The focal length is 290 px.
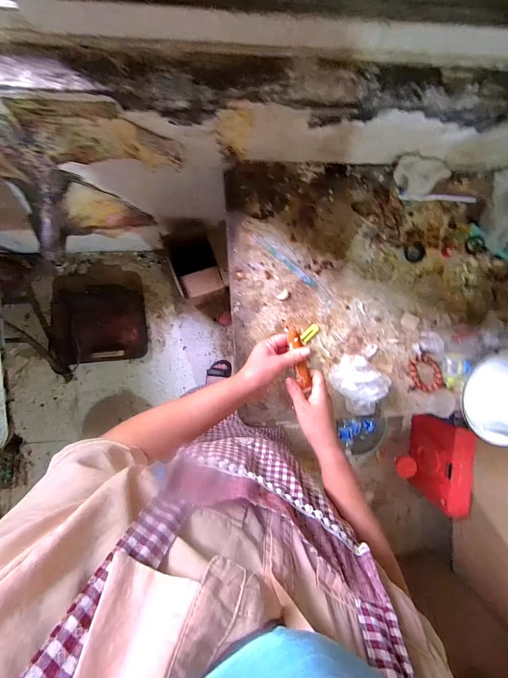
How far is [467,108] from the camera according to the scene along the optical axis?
0.479m

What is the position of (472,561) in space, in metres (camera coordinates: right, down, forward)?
(0.956, 0.973, 1.282)

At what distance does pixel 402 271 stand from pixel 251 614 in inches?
26.26

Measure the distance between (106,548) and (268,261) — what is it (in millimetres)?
540

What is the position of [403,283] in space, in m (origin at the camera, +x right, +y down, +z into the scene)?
(0.336, -0.125, 0.660)

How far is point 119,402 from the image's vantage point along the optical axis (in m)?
1.337

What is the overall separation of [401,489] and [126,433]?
1.577 m

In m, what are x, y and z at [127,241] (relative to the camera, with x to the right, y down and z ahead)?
(-0.551, -0.424, 1.272)

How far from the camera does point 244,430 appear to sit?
0.585 meters

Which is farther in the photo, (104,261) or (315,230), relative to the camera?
(104,261)

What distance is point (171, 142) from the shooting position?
531mm

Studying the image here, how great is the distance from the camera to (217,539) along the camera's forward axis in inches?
9.05

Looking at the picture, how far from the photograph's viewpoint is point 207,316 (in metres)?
1.348

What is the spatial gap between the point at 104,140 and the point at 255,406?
0.575m

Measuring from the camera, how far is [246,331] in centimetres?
61.9

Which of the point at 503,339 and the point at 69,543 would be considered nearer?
the point at 69,543

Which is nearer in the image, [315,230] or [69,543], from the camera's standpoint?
[69,543]

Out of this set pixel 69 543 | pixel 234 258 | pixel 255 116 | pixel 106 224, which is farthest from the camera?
pixel 106 224

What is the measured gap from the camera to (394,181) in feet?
2.090

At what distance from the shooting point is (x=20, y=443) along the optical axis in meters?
1.311

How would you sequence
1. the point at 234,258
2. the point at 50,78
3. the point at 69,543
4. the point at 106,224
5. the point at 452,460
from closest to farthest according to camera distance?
the point at 69,543
the point at 50,78
the point at 234,258
the point at 106,224
the point at 452,460

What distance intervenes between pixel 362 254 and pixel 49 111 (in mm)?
605

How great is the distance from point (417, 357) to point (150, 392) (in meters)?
1.098
